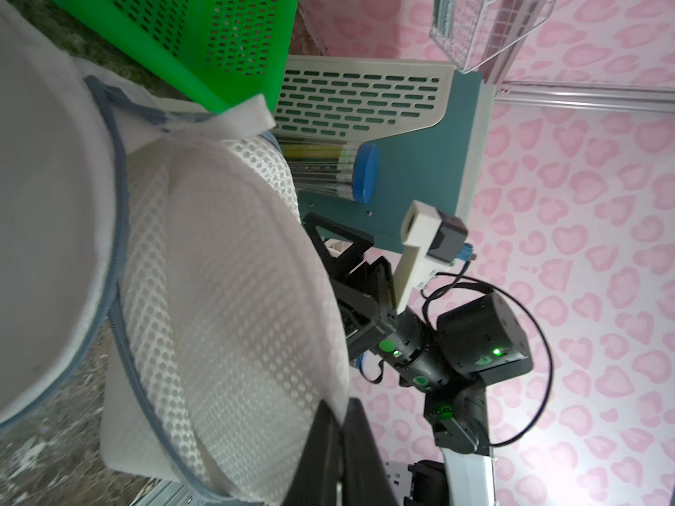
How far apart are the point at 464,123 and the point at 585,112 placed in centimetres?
50.5

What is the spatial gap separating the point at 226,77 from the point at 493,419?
2.950ft

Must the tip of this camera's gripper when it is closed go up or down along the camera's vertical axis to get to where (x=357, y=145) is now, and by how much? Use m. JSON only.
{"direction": "up", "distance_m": 0.169}

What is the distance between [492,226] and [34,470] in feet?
2.777

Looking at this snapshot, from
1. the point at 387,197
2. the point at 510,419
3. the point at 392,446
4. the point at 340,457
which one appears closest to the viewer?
the point at 340,457

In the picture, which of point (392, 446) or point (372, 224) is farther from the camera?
point (392, 446)

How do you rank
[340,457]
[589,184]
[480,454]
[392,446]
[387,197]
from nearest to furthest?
1. [340,457]
2. [480,454]
3. [387,197]
4. [589,184]
5. [392,446]

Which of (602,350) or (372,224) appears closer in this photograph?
(372,224)

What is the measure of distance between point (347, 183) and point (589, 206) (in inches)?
25.77

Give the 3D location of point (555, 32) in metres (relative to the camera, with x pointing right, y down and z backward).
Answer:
(0.387, -0.367, -0.498)

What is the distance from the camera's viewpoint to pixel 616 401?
2.152ft

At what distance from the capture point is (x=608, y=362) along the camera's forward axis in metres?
0.658

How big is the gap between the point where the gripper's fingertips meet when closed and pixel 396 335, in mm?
169

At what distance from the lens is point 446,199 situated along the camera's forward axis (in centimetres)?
36.7

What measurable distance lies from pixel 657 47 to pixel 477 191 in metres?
0.360

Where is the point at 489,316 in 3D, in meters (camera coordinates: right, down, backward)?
(0.134, 0.052, -0.249)

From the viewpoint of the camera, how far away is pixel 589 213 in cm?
65.5

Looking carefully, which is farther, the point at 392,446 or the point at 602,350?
the point at 392,446

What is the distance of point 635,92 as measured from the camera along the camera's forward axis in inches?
23.26

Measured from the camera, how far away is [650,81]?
0.561 meters

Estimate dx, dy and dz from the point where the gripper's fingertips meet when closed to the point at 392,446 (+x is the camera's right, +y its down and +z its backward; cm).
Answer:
(15.6, 47.3, -71.9)

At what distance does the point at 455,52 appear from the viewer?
0.328m

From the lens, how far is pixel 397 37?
57.3 centimetres

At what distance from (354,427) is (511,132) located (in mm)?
814

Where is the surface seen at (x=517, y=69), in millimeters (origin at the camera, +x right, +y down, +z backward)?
(390, -371, -608)

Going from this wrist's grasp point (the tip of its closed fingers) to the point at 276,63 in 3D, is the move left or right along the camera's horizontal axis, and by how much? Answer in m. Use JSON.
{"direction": "left", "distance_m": 0.066}

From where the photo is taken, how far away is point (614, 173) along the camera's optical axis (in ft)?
2.084
